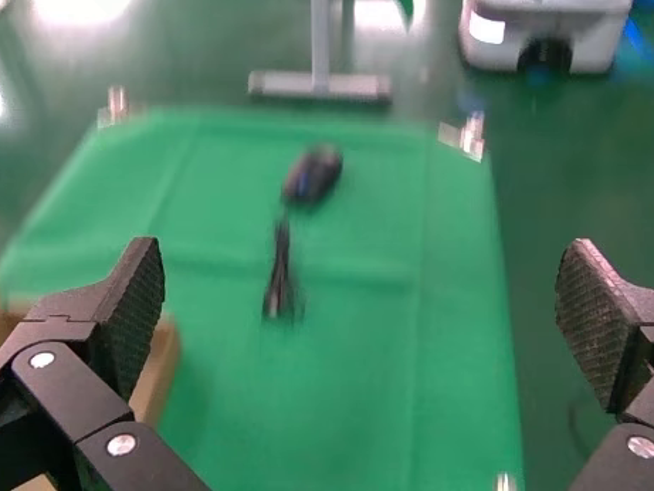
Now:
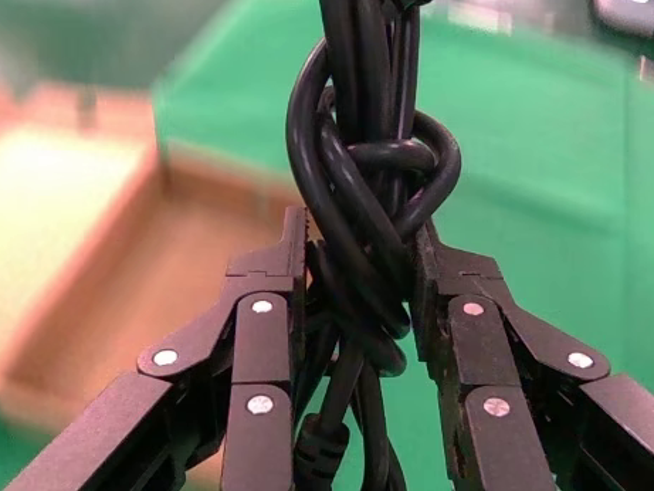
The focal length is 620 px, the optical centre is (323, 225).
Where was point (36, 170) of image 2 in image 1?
out of view
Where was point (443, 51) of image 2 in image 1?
[263, 155]
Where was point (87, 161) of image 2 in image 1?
out of view
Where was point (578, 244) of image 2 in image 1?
[380, 308]
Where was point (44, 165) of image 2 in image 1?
out of view
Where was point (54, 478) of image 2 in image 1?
on the gripper
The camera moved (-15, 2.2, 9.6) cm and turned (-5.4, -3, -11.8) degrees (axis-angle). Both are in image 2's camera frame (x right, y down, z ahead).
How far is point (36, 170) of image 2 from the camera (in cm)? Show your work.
Same point in image 1: out of view, so can't triangulate
Depth by eye ≈ 53.8 cm
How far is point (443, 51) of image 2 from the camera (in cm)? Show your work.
Same point in image 1: (263, 155)
Lens distortion: small
With the camera's turn undone = (263, 155) rotated by (5.4, 3, 11.8) degrees = (317, 88)
Shift in x = 317 − 443 = -126 px
Pixels from centre = 317 − 323 = -6 px
Depth = (focal length × move right − pixels from centre × move ahead) / shift = (620 × (-15) − (-6) × 9.6) / (-126) = (-9300 − (-57.6)) / (-126) = -9242.4 / (-126) = 73.4 cm
